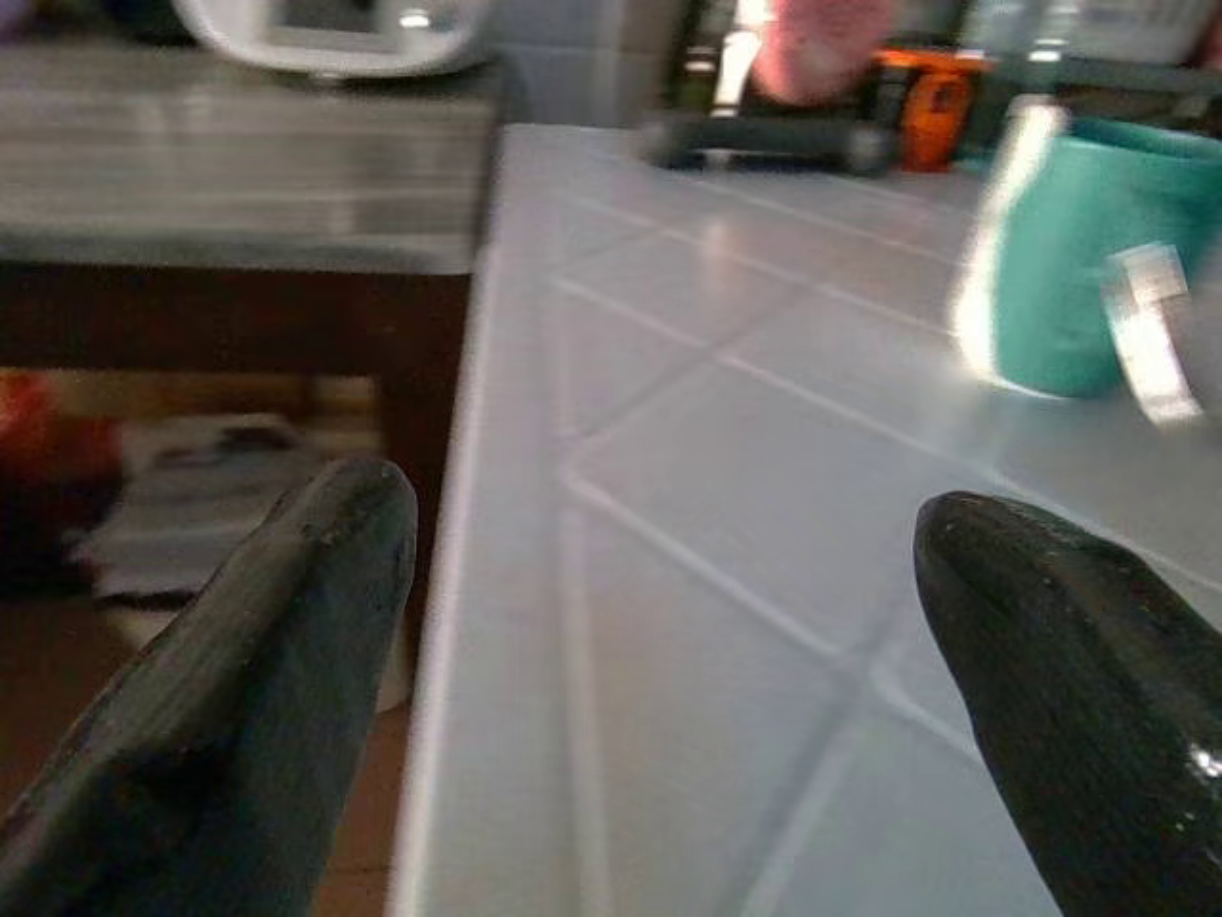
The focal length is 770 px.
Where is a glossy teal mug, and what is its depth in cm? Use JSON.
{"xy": [1100, 190], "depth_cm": 25.6}
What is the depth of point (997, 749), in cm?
8.1
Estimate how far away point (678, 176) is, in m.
0.558
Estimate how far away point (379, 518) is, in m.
0.086
